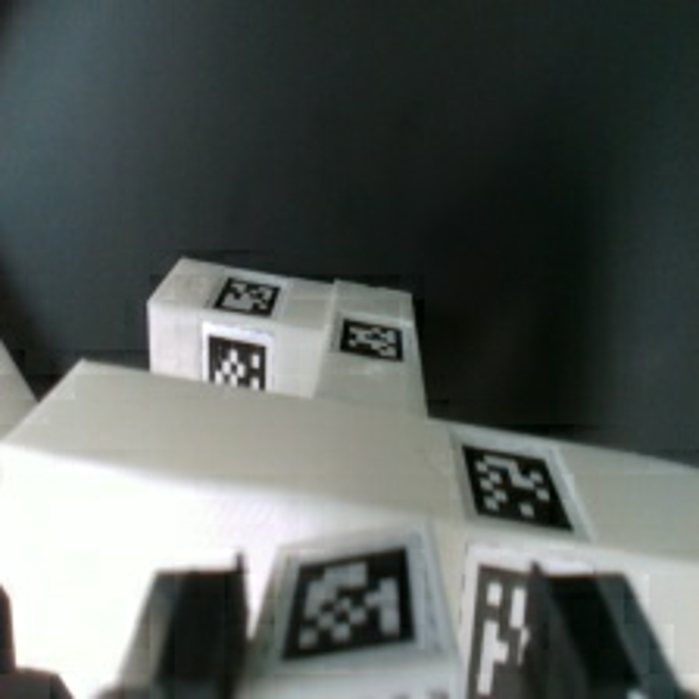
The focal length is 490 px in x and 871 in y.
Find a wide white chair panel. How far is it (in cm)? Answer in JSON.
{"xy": [188, 469], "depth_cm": 10.0}
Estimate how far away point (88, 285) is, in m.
0.196
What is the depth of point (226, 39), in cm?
17.8
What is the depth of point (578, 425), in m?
0.199
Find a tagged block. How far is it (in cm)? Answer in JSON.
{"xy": [282, 329], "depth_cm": 16.2}
